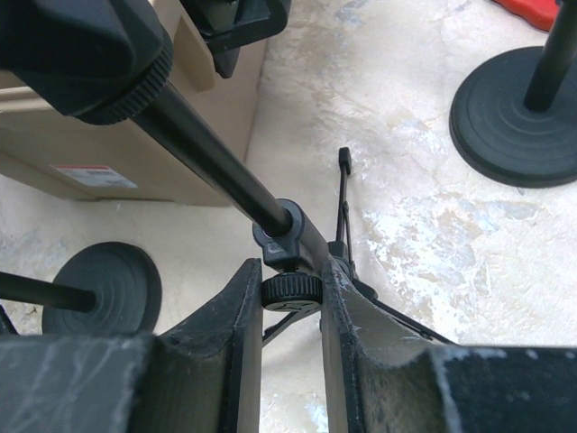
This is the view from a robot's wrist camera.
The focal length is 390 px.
<question>What's the camera's distance to the spot at pixel [51, 161]? Report lengths in millimetres. Tell me briefly.</question>
<answer>Depth: 287 mm.</answer>
<question>How far is the spot at pixel [389, 278] from me, looking through this camera? Report lengths in millimetres. Tell me briefly.</question>
<answer>About 270 mm.</answer>
<question>Find the real distance, not the image one, between the spot at pixel [24, 134] and the spot at pixel [389, 278]. Report lengths in millimetres. Tell me briefly.</question>
<answer>254 mm or so.</answer>
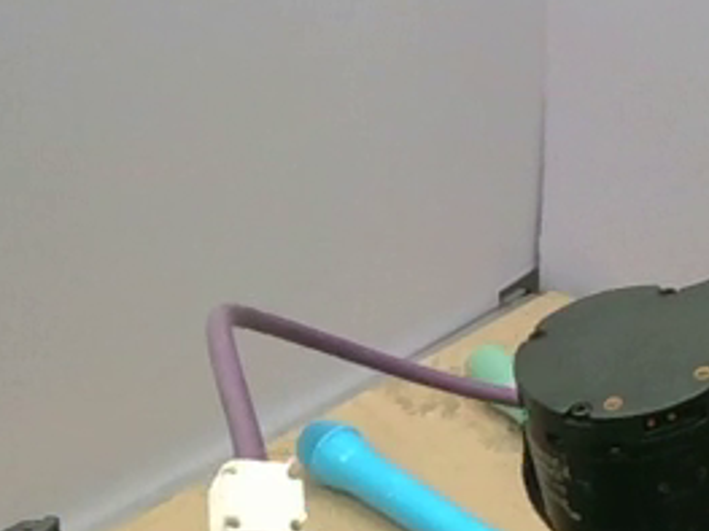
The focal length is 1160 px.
<question>What's the camera's distance to the spot at pixel [322, 268]? Report lengths in millimetres. Tell me briefly.</question>
<answer>Depth: 984 mm.</answer>
<question>How far is the spot at pixel [540, 103] from me, looking through this camera? Report lengths in millimetres. Tell me briefly.</question>
<answer>About 1112 mm.</answer>
<question>Find the real distance, not the image one, between the spot at pixel [238, 198] and the spot at pixel [486, 52]. Report lengths in millimetres. Tell me briefly.</question>
<answer>283 mm or so.</answer>
